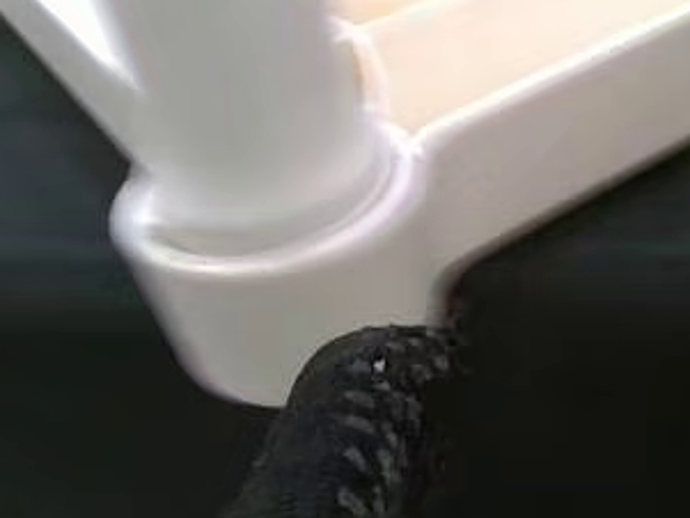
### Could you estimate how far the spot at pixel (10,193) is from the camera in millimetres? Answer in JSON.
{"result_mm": 231}

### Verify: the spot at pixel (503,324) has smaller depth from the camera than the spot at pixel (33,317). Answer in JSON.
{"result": true}

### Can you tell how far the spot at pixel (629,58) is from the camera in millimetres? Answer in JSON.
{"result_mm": 175}

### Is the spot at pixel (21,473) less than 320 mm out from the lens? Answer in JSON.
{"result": true}

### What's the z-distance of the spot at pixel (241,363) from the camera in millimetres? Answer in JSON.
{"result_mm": 172}

